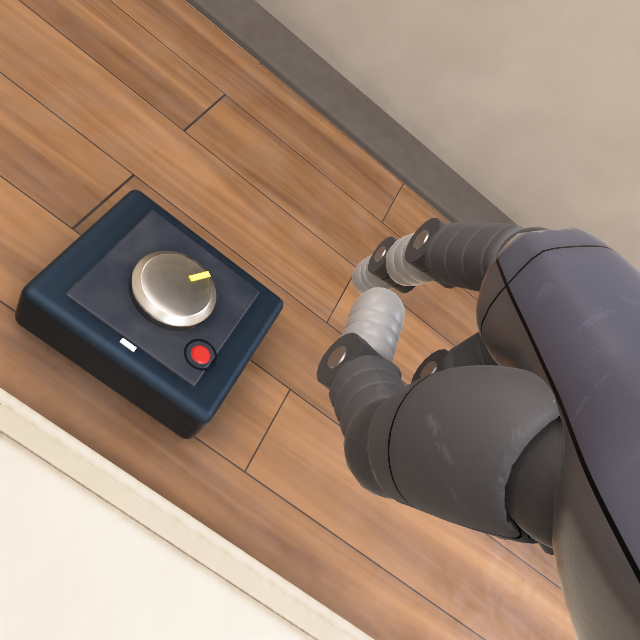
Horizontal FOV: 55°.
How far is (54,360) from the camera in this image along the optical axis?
0.452 meters

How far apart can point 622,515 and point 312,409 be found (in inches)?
18.89

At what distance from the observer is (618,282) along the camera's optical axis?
109 mm

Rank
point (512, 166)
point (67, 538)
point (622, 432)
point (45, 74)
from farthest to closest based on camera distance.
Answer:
point (512, 166) > point (45, 74) > point (67, 538) > point (622, 432)

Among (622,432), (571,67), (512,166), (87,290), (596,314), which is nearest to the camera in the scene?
(622,432)

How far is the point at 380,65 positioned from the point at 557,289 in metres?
1.939

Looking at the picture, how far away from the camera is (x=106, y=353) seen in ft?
1.397

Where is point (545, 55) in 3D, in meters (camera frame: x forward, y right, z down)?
(1.688, 0.622, -0.730)

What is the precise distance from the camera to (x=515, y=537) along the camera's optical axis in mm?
99

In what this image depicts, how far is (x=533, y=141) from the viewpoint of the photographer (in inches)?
73.23

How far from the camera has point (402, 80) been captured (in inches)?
74.27

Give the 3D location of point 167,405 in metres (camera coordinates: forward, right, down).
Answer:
(0.441, -0.110, 0.062)

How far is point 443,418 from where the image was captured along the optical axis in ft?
0.342

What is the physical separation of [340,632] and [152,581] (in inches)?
5.53

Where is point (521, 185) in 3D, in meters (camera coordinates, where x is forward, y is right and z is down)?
(1.970, 0.649, -0.433)

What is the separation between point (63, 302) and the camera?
0.422 m

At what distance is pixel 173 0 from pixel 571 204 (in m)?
1.569

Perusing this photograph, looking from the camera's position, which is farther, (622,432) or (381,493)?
(381,493)

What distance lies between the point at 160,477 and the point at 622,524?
16.46 inches

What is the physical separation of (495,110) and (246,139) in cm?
138.8

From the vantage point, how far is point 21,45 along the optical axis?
57.2cm

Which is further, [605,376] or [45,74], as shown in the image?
[45,74]

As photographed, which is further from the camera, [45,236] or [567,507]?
[45,236]
